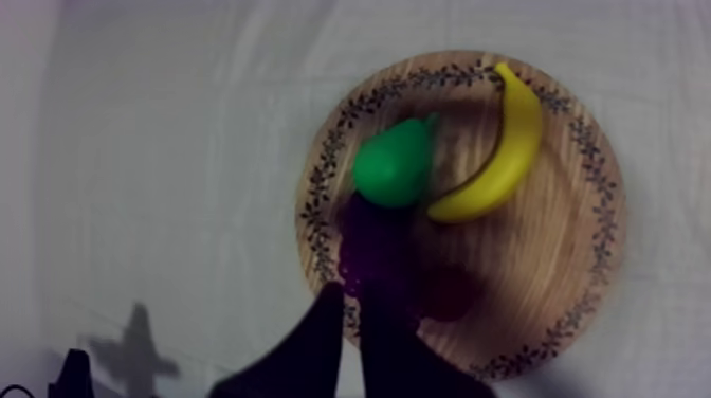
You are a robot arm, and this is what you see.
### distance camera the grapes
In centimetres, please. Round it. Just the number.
34

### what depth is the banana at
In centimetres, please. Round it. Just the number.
32

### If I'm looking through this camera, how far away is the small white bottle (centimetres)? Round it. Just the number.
Small white bottle not found

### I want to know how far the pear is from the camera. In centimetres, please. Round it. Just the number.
34

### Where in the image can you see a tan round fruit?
Tan round fruit not found

